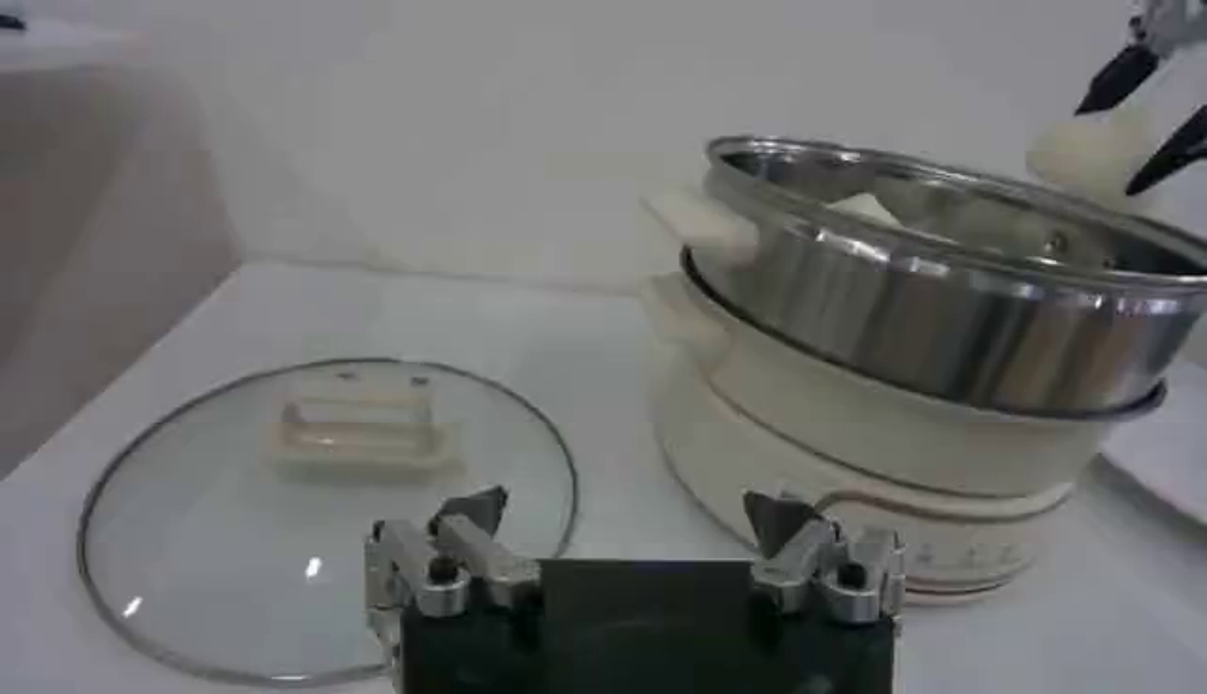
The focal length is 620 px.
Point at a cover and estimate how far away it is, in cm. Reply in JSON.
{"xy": [208, 545], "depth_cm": 34.4}
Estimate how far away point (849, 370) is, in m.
0.316
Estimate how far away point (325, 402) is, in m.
0.387
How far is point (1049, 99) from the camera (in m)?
0.649
